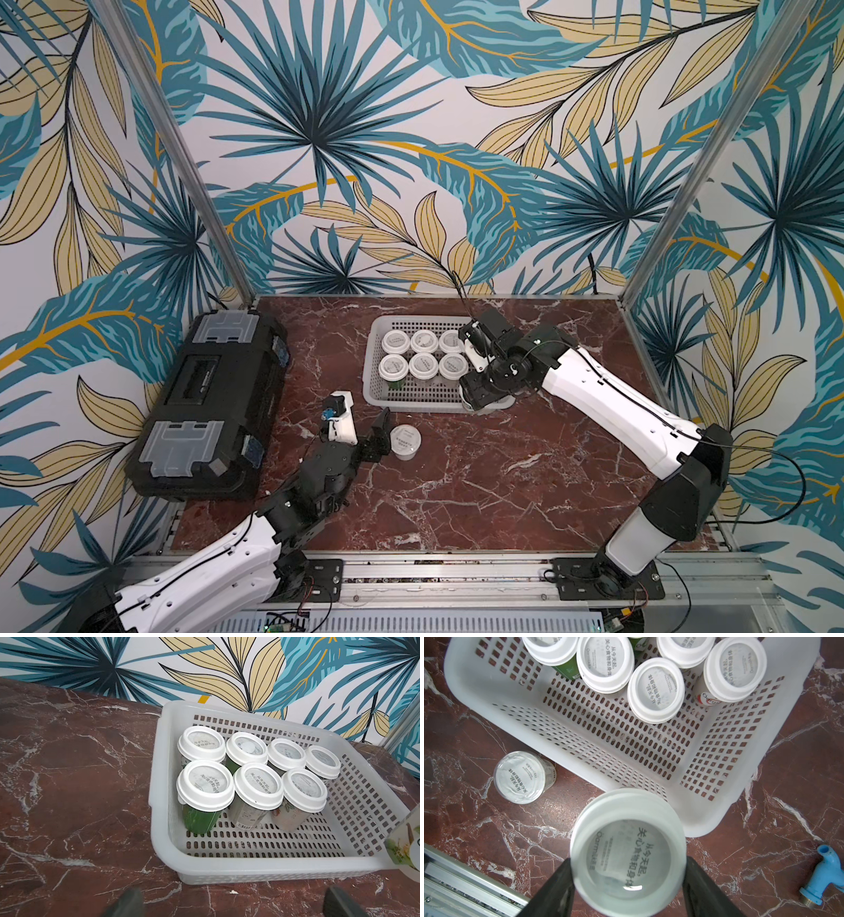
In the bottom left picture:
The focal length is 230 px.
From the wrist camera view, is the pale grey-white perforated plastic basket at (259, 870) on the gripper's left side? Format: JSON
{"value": false}

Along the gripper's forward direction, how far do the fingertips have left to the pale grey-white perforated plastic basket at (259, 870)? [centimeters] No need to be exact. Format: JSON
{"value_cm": 7}

